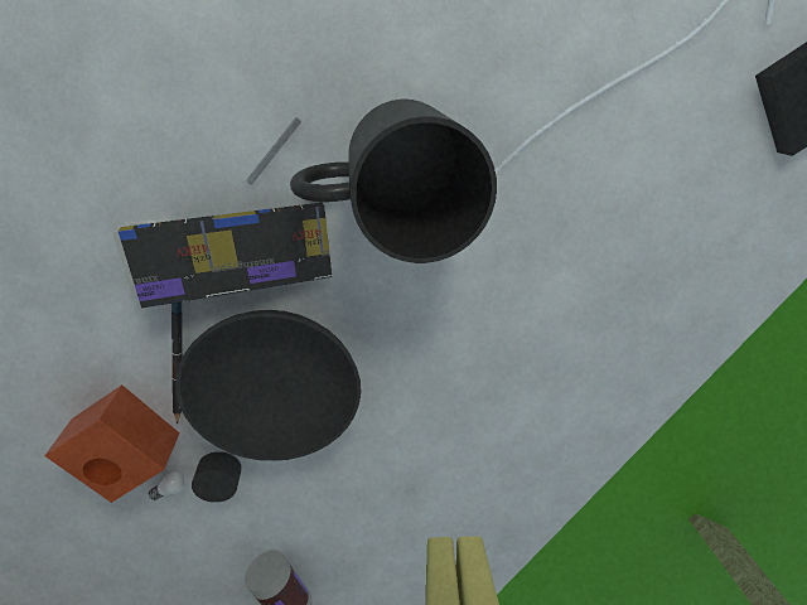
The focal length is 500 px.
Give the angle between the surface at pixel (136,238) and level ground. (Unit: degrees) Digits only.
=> 12
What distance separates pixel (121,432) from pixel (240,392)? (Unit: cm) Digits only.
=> 9.4
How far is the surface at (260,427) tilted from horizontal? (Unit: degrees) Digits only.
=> 52
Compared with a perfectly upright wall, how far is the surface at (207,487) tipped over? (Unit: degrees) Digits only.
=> 90
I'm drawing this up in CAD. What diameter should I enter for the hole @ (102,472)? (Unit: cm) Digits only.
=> 3.0
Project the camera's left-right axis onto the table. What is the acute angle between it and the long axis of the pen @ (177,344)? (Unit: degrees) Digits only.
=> 79
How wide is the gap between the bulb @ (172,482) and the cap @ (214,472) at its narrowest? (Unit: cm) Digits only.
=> 1.2
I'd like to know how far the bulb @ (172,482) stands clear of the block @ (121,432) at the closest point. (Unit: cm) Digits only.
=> 2.5
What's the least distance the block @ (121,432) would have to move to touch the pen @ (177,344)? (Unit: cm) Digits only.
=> 0.9
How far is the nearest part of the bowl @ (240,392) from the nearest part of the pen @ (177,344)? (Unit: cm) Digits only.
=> 2.3
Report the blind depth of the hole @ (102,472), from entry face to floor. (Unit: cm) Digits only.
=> 1.4
